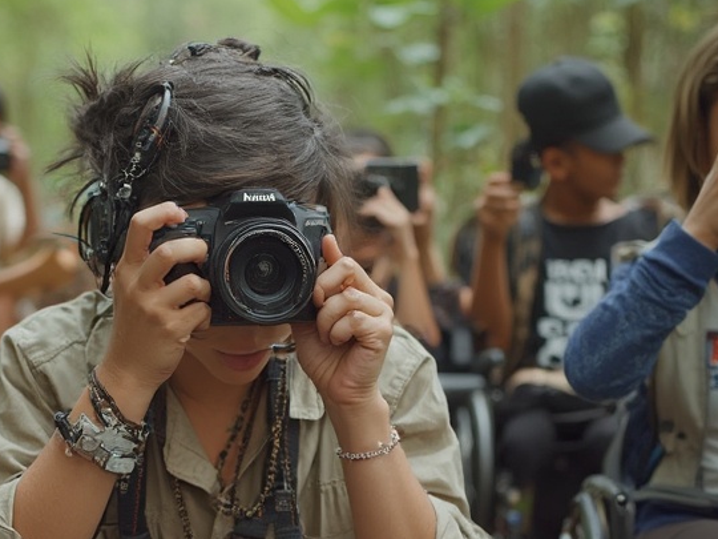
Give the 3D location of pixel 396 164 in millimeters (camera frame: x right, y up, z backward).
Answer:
(123, 349, -3912)

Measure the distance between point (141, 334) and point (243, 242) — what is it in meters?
0.19

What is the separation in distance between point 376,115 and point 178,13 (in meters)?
9.04

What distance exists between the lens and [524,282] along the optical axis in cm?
395

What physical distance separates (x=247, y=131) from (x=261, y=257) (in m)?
0.23

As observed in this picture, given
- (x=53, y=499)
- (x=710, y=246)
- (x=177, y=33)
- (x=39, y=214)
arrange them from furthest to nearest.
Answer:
(x=177, y=33) > (x=39, y=214) > (x=710, y=246) > (x=53, y=499)

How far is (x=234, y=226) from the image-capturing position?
1.60m

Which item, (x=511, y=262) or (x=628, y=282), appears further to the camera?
(x=511, y=262)

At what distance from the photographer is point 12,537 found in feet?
5.32

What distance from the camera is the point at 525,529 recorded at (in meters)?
4.01

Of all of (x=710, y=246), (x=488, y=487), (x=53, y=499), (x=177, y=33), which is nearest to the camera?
(x=53, y=499)

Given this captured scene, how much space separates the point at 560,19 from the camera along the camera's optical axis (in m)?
9.07

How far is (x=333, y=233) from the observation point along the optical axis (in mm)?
1747

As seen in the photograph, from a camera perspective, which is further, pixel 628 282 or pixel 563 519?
pixel 563 519

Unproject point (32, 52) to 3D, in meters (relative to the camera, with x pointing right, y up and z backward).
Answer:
(-3.47, 2.31, -12.16)

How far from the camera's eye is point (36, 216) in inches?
202

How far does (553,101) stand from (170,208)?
2.52 meters

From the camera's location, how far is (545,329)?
3938 mm

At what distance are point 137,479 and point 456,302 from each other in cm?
269

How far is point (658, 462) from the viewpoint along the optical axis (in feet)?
8.21

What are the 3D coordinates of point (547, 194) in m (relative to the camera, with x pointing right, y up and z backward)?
(0.65, 0.26, -4.13)

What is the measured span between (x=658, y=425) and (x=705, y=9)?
13.9 feet
